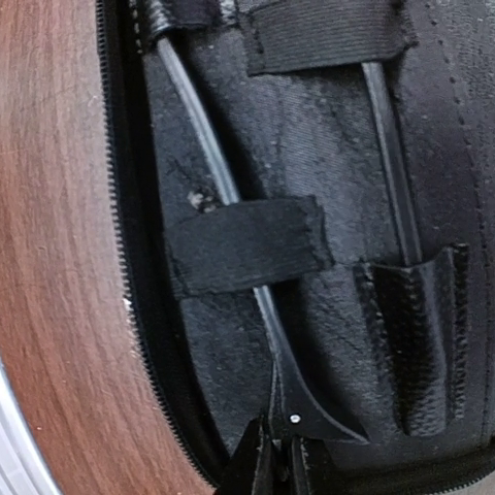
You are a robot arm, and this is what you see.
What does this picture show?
A black zippered case lies on a wood-grain surface with thin, dark tools held inside by straps, and a dark gripper reaches in from the bottom edge.

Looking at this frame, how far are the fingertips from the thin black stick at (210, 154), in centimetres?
7.8

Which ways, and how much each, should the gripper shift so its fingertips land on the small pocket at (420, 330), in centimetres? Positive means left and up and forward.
(-3.2, 3.8, -0.1)

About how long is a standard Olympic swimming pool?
50 metres

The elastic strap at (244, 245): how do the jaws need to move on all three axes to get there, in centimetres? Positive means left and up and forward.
(0.8, 5.6, 0.8)

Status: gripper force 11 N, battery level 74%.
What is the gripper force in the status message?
The gripper force is 11 N.

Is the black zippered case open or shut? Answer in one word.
Open

